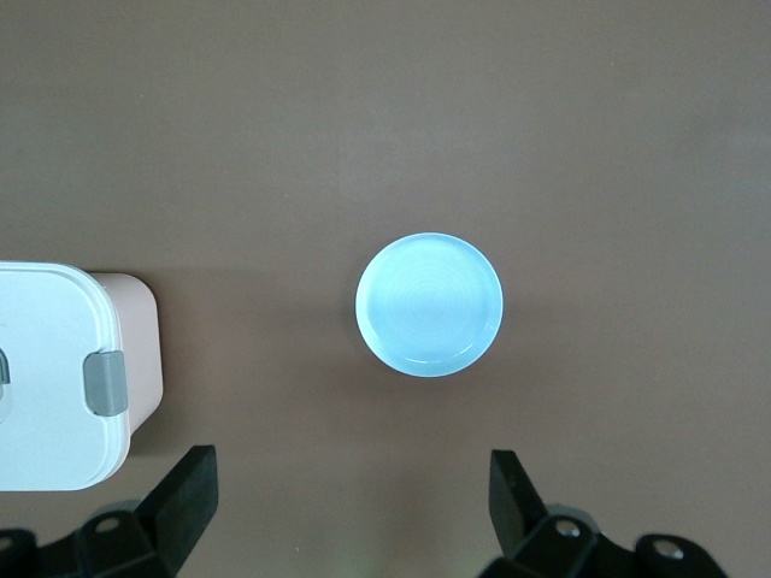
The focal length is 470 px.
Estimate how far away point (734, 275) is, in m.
0.593
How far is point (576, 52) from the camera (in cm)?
55.5
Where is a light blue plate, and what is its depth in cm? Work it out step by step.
Location: (429, 304)
Opposite edges: (355, 305), (502, 305)
Apparent size = 502 − 355 = 147 px
Physical size ≈ 18.6 cm
Distance = focal length × physical size / apparent size = 470 × 18.6 / 147 = 59.5 cm
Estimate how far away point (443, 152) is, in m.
0.575
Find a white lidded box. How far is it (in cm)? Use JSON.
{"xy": [47, 375], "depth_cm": 46.2}
